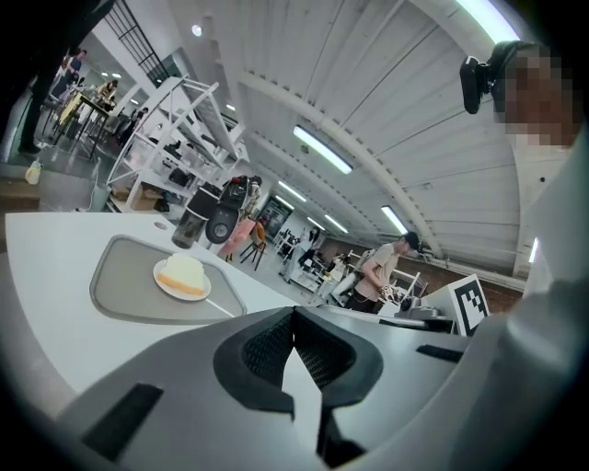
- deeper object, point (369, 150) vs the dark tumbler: point (369, 150)
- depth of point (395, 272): 10 ft
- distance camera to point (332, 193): 13 ft
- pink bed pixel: can't see any pink bed
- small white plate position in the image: (174, 292)
